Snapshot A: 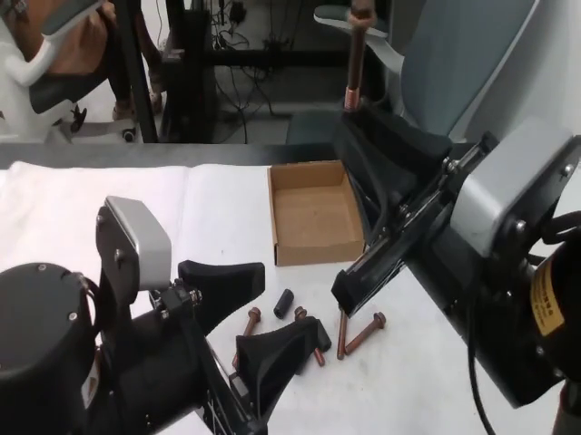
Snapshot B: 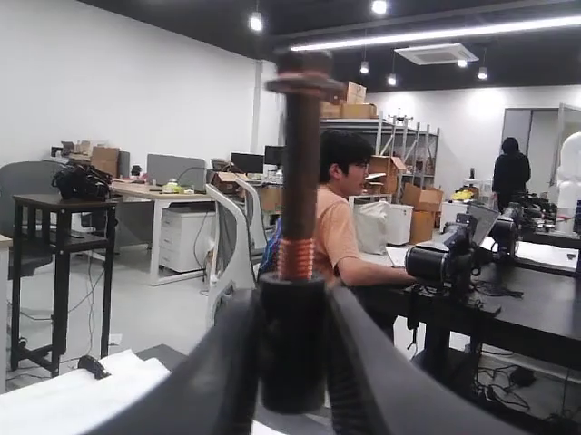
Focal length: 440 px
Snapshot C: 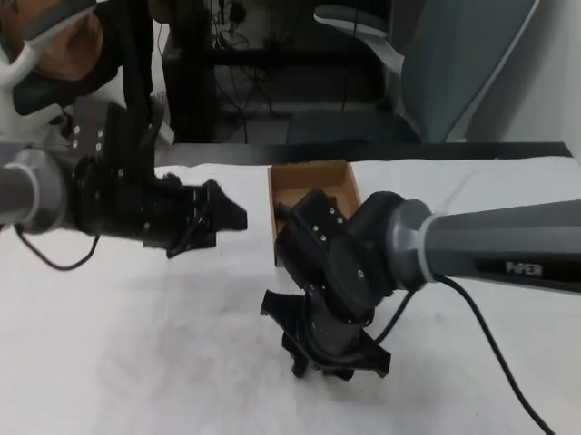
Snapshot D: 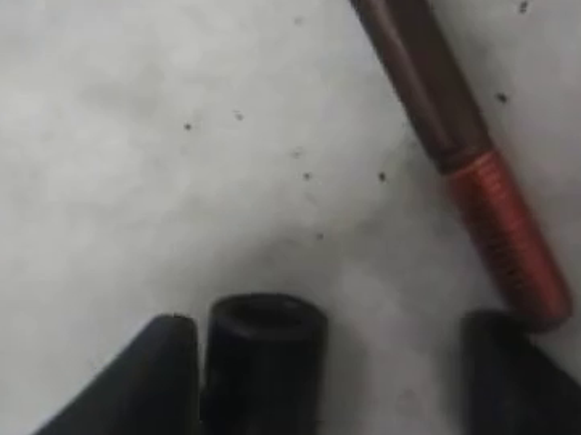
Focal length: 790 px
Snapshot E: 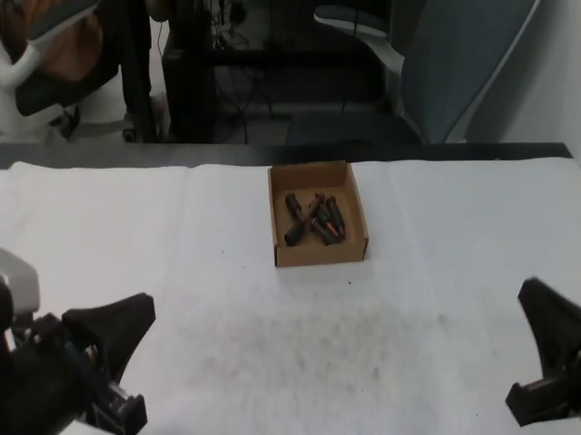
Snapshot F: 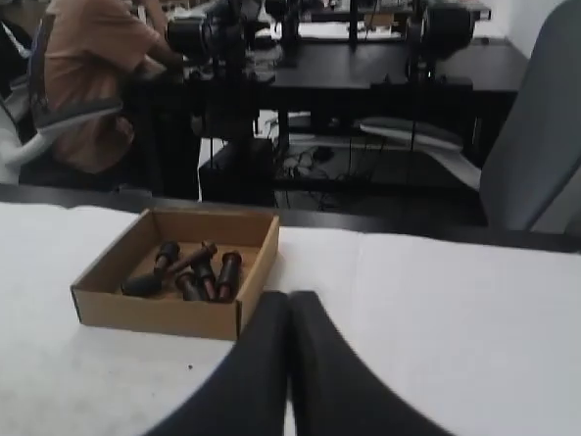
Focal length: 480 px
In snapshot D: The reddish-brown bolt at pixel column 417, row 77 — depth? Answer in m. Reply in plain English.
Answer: The depth is 0.10 m.
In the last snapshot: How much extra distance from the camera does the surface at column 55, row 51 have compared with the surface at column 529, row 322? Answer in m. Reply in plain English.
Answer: 1.02 m behind.
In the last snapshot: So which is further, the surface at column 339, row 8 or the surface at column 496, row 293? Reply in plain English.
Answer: Farther: the surface at column 339, row 8
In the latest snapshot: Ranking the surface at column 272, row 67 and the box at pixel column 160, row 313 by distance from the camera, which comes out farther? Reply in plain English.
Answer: My answer is the surface at column 272, row 67.
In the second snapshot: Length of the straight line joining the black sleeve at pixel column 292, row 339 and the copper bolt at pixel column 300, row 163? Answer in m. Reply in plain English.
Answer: ~0.05 m
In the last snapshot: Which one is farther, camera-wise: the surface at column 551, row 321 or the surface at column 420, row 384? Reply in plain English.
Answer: The surface at column 551, row 321 sits farther back.
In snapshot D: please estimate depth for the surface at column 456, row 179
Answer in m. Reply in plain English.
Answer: Roughly 0.11 m from the viewpoint.
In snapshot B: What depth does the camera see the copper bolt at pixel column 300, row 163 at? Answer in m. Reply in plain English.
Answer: It's 0.11 m away.
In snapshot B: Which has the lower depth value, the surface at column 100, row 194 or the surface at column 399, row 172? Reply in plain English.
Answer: The surface at column 100, row 194 is closest.
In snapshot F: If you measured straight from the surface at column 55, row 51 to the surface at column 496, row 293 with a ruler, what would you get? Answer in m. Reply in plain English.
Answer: Somewhere around 1.46 m.
